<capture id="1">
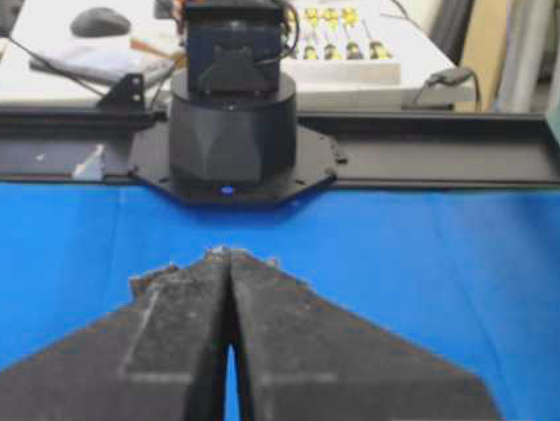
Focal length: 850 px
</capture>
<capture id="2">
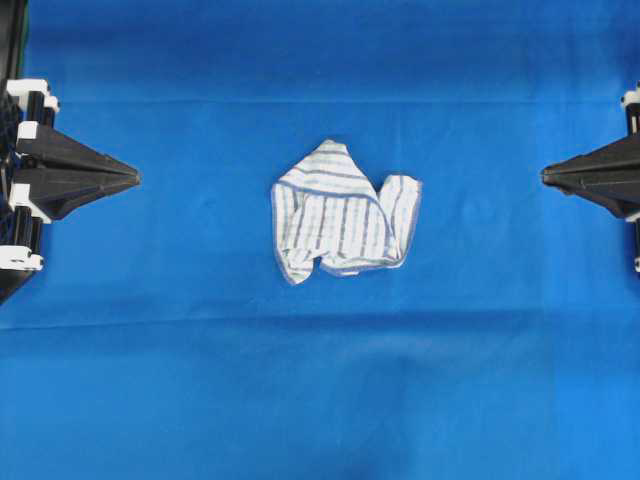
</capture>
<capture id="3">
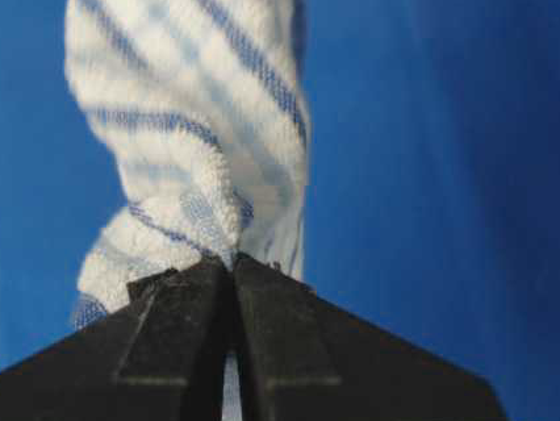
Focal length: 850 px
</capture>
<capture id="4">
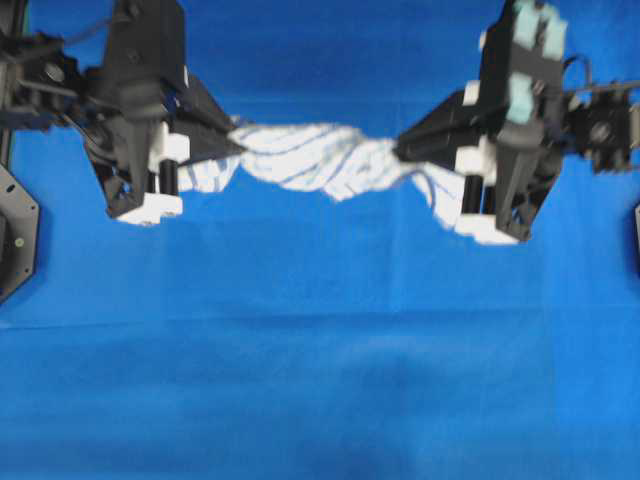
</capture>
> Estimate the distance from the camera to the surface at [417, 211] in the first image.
Close to 75.0 cm.
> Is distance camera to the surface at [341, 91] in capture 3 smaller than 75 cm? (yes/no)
yes
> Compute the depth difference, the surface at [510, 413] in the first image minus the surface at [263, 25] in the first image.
Around -16.2 cm, I think.
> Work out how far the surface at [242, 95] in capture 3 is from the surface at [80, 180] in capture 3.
That's roughly 32.8 cm.
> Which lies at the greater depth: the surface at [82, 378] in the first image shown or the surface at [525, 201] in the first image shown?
The surface at [525, 201] in the first image shown.
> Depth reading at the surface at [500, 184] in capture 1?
Depth: 79.2 cm.
